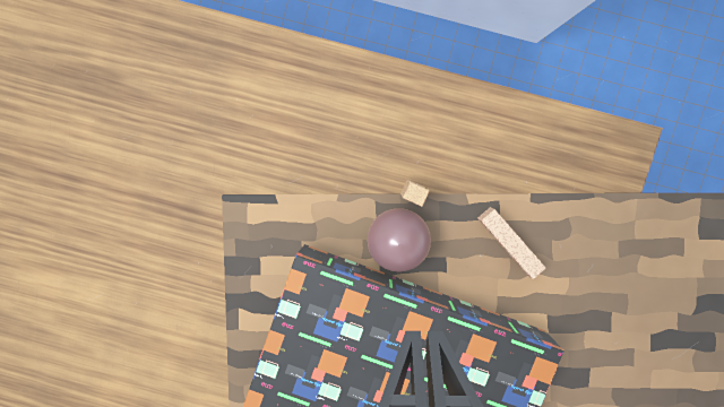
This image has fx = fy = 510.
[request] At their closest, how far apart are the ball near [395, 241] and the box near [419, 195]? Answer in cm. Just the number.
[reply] 0.9
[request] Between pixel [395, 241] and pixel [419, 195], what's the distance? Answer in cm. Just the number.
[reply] 4.4
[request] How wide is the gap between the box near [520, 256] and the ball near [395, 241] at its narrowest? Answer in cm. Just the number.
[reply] 4.8
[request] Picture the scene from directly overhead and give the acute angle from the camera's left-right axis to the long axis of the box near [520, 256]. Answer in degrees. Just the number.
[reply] 48
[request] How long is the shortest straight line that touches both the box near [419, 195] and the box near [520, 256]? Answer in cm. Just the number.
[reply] 5.7
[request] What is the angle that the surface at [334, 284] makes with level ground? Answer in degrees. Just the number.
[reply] 0
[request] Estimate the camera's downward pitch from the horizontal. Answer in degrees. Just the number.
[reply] 84
